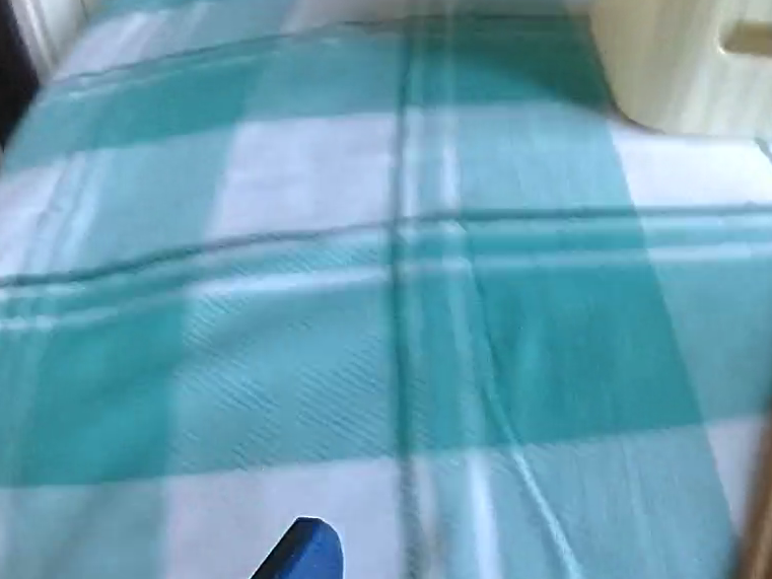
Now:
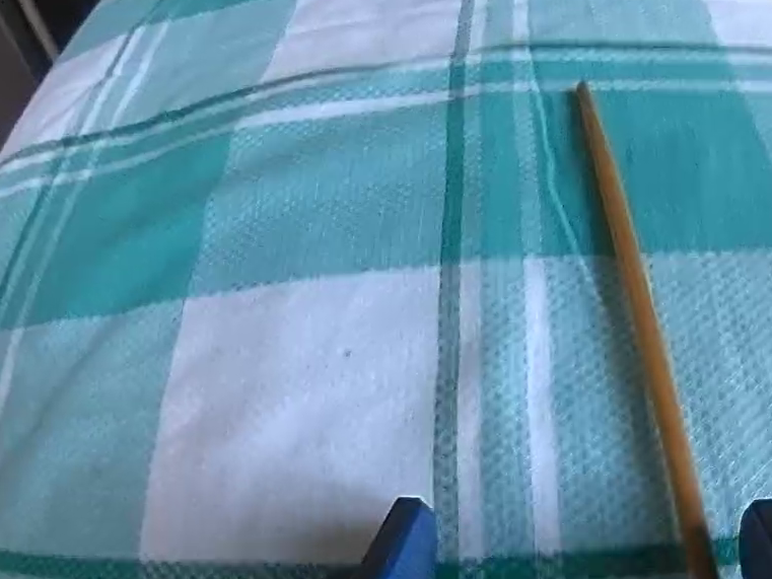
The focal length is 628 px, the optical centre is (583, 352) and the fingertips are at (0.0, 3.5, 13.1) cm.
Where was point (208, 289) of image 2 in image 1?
[188, 469]
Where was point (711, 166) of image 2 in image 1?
[625, 347]
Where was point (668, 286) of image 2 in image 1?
[589, 469]
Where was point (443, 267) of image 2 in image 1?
[398, 457]
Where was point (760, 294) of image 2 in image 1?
[668, 472]
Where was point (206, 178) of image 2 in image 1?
[170, 351]
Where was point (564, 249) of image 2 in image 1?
[500, 438]
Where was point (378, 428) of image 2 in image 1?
out of view
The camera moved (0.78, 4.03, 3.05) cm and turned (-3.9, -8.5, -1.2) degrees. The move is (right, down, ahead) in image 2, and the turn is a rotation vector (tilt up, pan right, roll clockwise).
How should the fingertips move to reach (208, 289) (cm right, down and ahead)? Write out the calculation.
Same point in image 1: (188, 469)
Lens distortion: too large to triangulate
Depth ≈ 15.4 cm
Right of the camera ≈ -10.6 cm
Down from the camera ≈ -1.8 cm
Offset = (right, down, depth) - fingertips = (-10.6, -1.8, 15.4) - (0.0, 3.5, 13.1) = (-10.6, -5.3, 2.3) cm
If I closed now, would that point be between the fingertips? no
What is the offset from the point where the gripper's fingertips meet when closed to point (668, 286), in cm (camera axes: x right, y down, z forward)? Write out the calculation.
Same point in image 1: (589, 469)
Lens distortion: small
Without the rotation = (589, 469) rotated by (3.9, 8.5, 1.2) degrees = (680, 427)
Shift in y = 427 - 286 = 141 px
Pixels from centre = 427 - 352 = 75 px
Depth = (focal length × move down - pixels from centre × move ahead) / shift = (628 × 4.03 - 75 × 3.05) / 141 = (2530.84 - 228.75) / 141 = 2302.09 / 141 = 16.3 cm
Right of the camera = (x - centre x) × depth / focal length = (668 - 583) × 16.3 / 628 = 2.2 cm
Down from the camera = (y - centre y) × depth / focal length = (286 - 352) × 16.3 / 628 = -1.7 cm
Offset = (right, down, depth) - fingertips = (2.2, -1.7, 16.3) - (0.0, 3.5, 13.1) = (2.2, -5.2, 3.2) cm
If I closed now, would that point be between the fingertips? no
